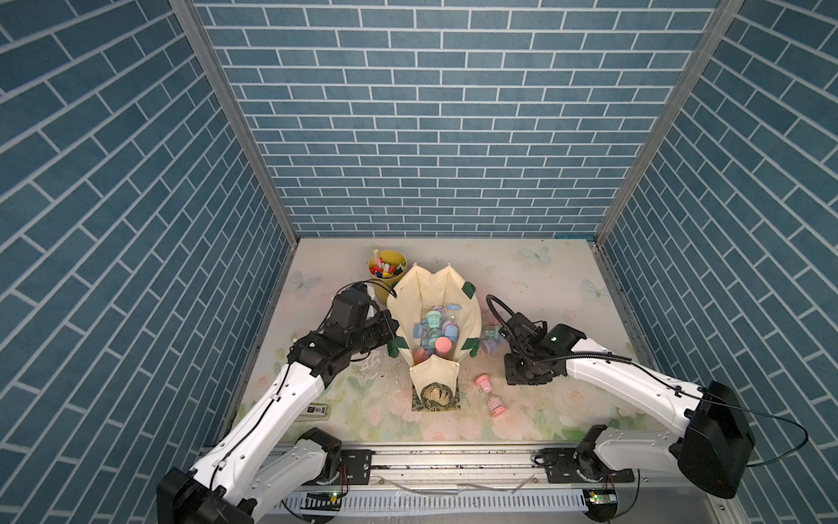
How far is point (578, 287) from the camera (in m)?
1.099
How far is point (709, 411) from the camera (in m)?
0.467
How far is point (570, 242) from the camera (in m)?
1.250
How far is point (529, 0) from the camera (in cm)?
71.4
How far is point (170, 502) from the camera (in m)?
0.377
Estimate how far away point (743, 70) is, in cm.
69.4
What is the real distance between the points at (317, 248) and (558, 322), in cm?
89.2
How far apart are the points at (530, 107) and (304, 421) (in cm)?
102.5
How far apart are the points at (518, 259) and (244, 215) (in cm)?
91.5
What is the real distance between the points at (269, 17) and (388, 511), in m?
1.139
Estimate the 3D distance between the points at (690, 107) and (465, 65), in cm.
60.4
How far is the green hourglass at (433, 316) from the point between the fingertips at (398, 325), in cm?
17.1
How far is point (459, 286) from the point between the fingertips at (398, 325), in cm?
19.6
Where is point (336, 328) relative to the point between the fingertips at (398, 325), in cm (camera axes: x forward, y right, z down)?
-20.6, -8.6, -3.2
